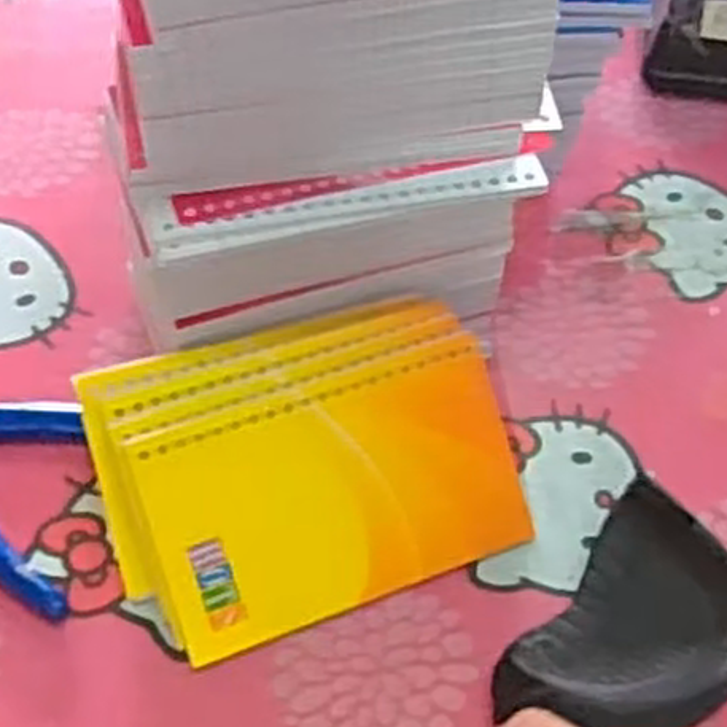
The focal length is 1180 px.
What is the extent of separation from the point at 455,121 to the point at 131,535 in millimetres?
179

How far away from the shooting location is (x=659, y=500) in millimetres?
425

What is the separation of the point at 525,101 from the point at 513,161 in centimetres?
2.2

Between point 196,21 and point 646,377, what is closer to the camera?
point 196,21

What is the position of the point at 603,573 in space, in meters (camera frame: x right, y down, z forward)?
(0.086, 0.075, 0.421)

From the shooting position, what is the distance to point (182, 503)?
407 millimetres

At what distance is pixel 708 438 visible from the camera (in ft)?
1.54

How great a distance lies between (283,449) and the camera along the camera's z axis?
0.41m

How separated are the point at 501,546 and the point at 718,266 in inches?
7.23

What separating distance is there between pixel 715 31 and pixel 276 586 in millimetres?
350

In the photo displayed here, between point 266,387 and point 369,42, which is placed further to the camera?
point 266,387

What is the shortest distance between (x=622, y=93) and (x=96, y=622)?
371 mm

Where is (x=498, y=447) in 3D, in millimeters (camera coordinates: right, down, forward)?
(51, 31, 438)

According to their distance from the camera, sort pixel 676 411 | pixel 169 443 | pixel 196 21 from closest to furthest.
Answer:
pixel 196 21
pixel 169 443
pixel 676 411

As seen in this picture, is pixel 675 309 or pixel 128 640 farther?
pixel 675 309

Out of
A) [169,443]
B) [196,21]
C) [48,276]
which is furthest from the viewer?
[48,276]

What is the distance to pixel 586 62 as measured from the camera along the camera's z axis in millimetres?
502

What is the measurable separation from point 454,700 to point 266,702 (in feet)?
0.21

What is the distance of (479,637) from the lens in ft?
1.36

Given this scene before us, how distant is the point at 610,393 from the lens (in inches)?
19.03

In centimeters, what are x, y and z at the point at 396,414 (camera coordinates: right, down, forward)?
(1.2, 1.8, 42.5)

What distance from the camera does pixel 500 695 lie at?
0.39 meters

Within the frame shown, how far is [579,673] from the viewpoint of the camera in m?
0.39
